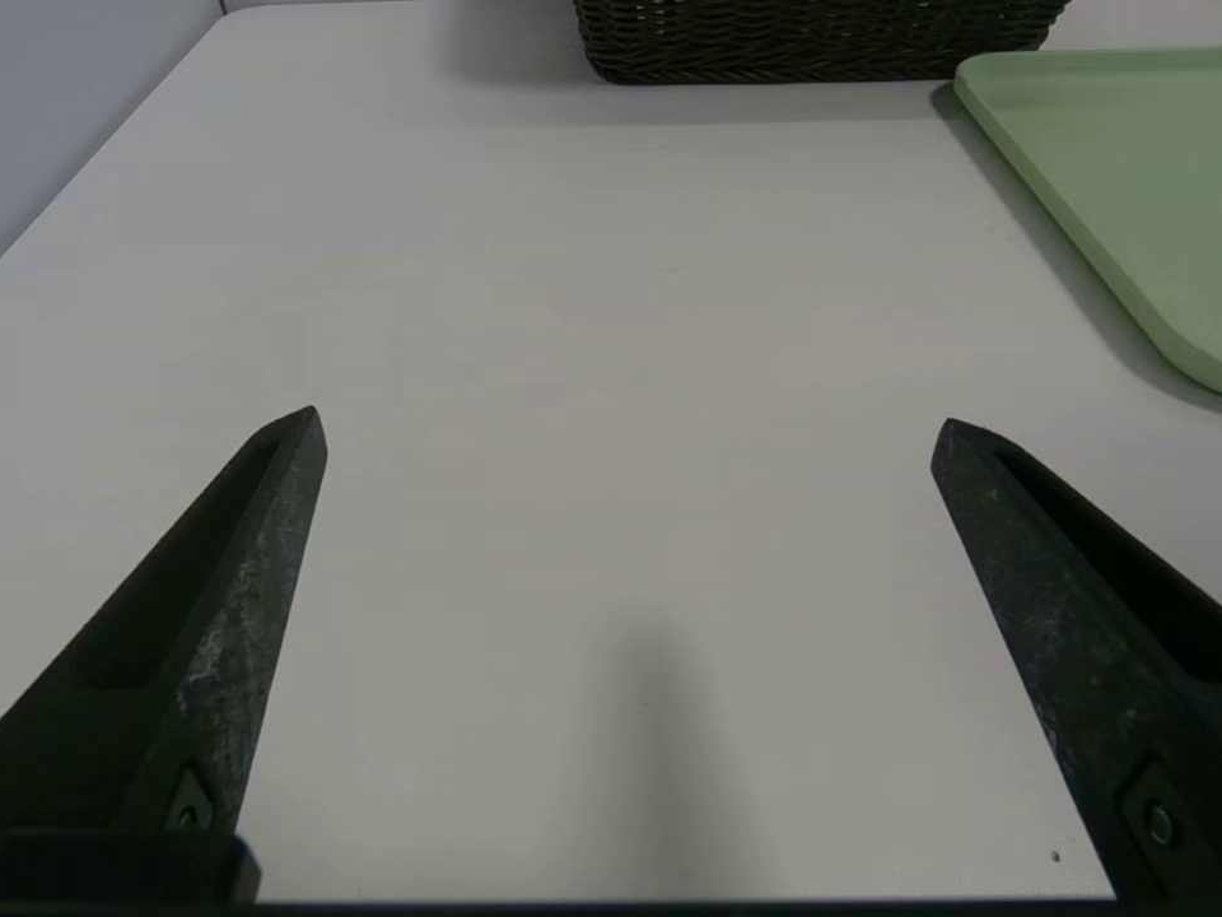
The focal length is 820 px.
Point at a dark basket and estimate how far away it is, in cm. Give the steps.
Pixel: (653, 40)
Edge pixels: (583, 41), (1041, 41)
Size in pixels = 1041 − 583 = 458 px
Actual size ≈ 23.1 cm
Distance from the camera = focal length × actual size ÷ size in pixels = 820 × 23.1 ÷ 458 = 41.4 cm
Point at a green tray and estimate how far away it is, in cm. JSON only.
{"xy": [1197, 154], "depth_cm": 35.7}
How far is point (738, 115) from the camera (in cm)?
40.6
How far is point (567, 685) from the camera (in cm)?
19.8
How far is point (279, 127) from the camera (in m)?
0.417
